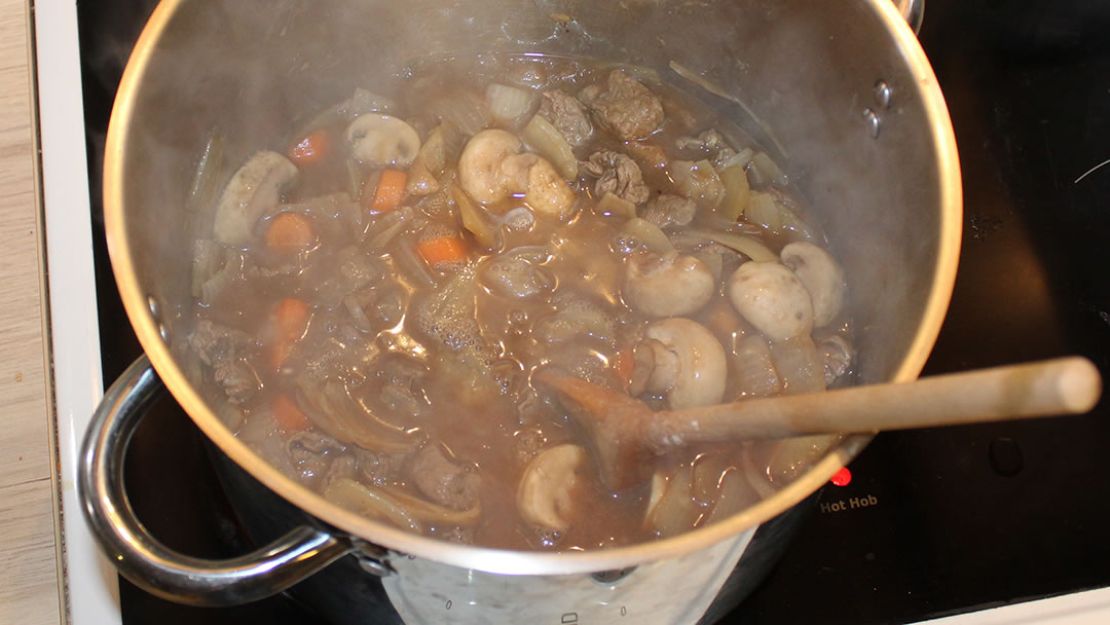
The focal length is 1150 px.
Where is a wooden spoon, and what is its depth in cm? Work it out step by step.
Location: (823, 410)
Edges: (584, 428), (1099, 388)
Size in the image = √((1099 − 584)² + (428 − 388)²) = 517 px
Actual size ≈ 18.0 cm
Distance from the camera = focal length × actual size ÷ size in the image = 1150 × 18.0 ÷ 517 = 40.0 cm
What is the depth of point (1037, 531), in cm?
51.9
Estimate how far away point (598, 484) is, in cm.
51.8
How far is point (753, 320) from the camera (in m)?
0.57
